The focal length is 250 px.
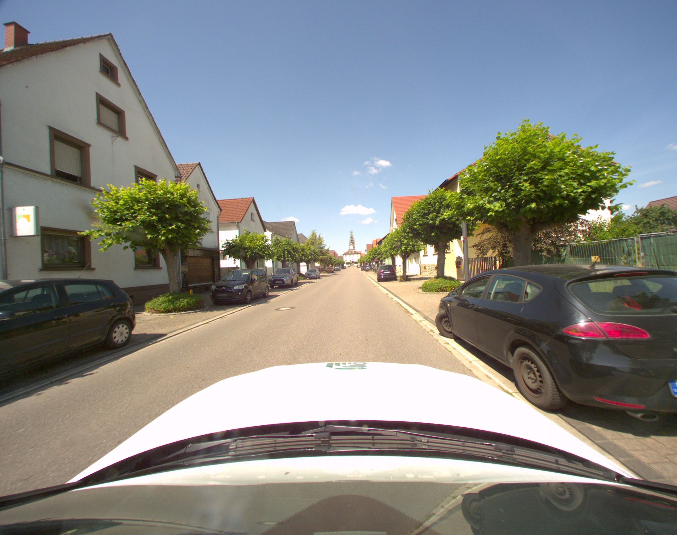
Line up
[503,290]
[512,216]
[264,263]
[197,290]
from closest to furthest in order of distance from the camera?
[503,290], [512,216], [197,290], [264,263]

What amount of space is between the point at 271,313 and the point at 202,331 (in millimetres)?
2299

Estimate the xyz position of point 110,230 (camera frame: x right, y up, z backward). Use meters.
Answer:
(-8.09, 1.24, -8.79)

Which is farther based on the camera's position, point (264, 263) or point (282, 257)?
point (264, 263)

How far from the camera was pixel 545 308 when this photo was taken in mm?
2616

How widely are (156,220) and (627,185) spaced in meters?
13.0

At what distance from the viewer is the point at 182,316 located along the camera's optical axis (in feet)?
29.8

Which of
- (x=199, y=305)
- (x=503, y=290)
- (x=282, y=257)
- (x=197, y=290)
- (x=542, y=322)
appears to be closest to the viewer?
(x=542, y=322)

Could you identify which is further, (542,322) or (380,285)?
(380,285)

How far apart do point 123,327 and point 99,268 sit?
7236mm

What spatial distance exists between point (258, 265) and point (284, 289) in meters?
9.30

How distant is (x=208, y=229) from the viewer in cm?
1060

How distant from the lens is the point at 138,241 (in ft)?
29.5

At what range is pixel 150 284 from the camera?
12968 mm

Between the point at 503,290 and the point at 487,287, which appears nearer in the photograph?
the point at 503,290

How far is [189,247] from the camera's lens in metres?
11.9

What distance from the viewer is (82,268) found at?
9904mm

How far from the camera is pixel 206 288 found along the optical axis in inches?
721

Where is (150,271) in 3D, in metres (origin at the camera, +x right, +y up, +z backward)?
(-9.91, -0.29, -12.99)

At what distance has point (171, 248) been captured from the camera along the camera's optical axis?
32.6ft

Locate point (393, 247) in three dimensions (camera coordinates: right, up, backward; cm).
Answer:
(421, 150, -2120)

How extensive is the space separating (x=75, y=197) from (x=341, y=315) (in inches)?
436

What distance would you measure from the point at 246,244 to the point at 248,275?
4420 mm
